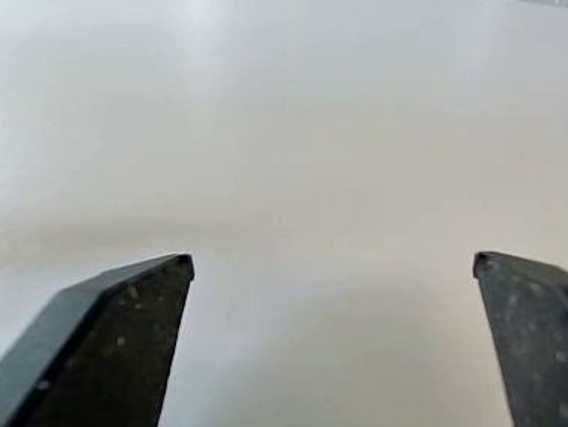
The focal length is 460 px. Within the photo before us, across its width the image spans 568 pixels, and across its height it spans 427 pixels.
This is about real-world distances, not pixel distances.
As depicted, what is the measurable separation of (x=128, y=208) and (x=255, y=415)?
3.43 inches

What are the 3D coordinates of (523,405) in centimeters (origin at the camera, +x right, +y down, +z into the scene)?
(4.1, 3.3, 7.2)

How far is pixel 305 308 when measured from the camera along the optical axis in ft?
0.419

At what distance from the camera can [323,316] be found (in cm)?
12.5

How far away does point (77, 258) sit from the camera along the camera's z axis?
0.143 meters

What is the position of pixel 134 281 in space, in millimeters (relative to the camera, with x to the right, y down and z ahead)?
(-25, 12, 81)

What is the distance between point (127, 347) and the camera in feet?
0.255

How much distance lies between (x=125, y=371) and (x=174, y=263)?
26 mm

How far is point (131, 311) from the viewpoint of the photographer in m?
0.080

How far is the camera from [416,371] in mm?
109

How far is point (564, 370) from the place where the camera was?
0.197 ft

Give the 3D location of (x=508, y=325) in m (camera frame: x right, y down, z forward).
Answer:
(0.042, 0.021, 0.080)

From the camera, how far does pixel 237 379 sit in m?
0.111

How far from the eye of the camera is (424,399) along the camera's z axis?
4.10 inches
